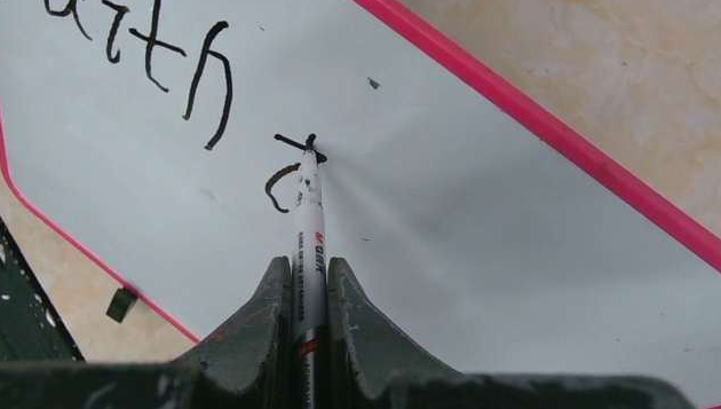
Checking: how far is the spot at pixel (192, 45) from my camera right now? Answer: The camera is 0.179 meters from the spot at pixel (192, 45).
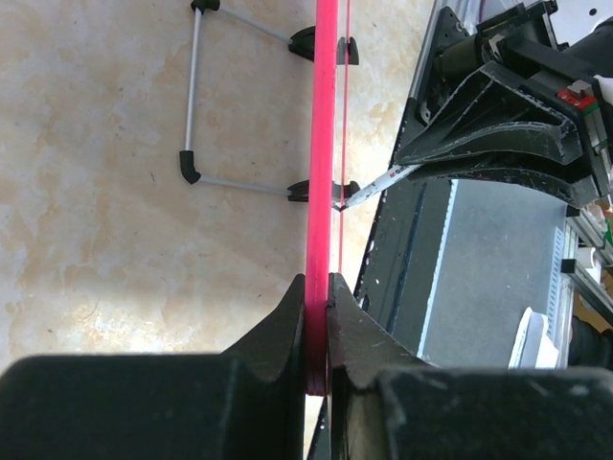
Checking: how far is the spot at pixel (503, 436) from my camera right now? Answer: The camera is 0.032 meters from the spot at pixel (503, 436).
